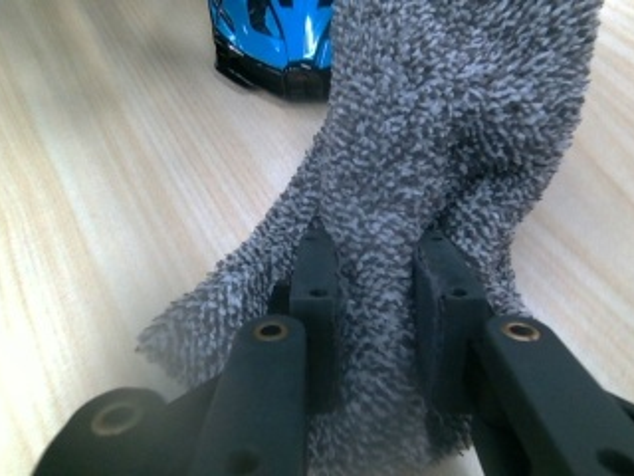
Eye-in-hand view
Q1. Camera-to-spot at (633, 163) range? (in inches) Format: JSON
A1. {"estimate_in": 5.1}

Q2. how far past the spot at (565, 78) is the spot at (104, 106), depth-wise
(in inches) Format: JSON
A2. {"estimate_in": 3.2}

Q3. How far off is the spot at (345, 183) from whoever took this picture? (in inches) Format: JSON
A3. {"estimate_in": 3.2}

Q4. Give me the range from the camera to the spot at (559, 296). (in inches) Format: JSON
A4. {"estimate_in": 4.5}

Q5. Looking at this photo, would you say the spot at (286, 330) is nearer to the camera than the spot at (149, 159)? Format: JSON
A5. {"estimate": true}

